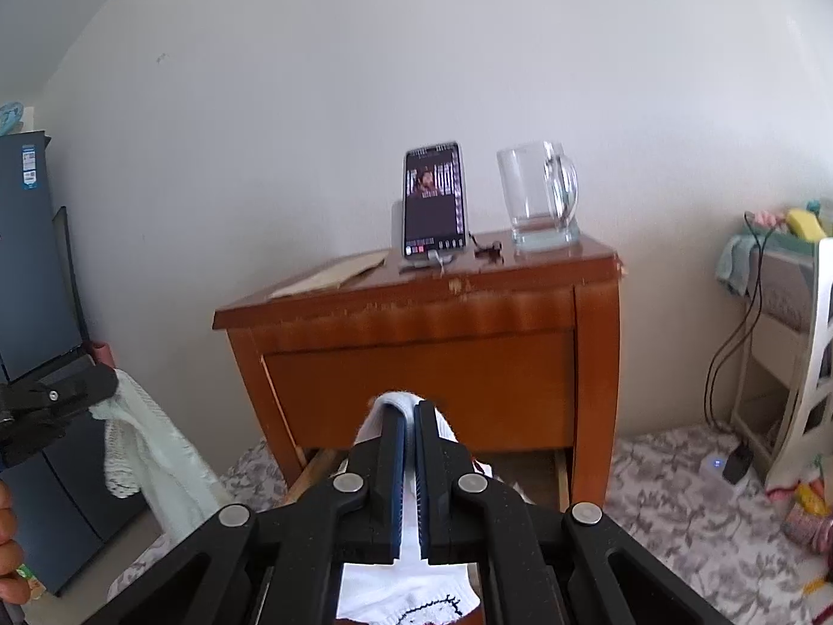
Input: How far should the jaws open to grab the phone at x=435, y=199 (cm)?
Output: 7.5cm
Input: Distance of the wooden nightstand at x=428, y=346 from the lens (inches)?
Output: 15.4in
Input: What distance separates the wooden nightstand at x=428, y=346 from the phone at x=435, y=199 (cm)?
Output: 17.3cm
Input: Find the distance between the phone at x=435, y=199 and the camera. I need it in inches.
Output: 16.6in
